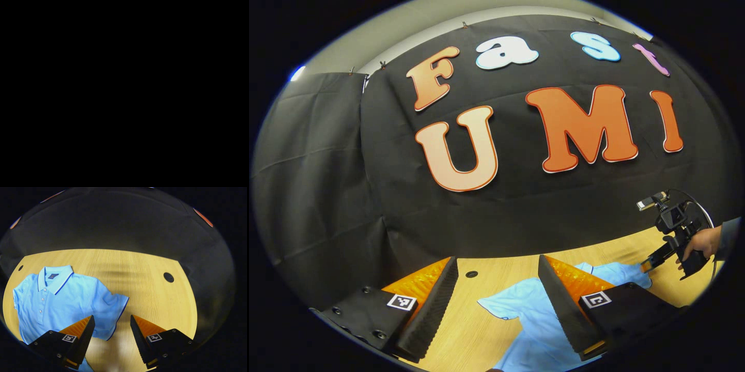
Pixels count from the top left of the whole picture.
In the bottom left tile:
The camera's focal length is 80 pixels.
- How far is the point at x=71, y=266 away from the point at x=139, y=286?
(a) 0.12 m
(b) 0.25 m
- b
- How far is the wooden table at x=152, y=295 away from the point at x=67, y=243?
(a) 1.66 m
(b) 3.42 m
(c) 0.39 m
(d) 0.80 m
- c
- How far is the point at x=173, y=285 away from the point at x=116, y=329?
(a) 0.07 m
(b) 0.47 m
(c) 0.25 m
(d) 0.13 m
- c
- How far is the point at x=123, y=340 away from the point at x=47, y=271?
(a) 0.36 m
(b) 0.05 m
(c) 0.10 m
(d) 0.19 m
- a
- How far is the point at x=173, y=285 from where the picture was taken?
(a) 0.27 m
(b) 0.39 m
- a
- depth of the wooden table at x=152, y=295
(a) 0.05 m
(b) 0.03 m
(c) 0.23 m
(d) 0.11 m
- c
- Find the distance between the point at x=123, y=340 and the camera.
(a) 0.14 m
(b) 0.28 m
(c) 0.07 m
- a
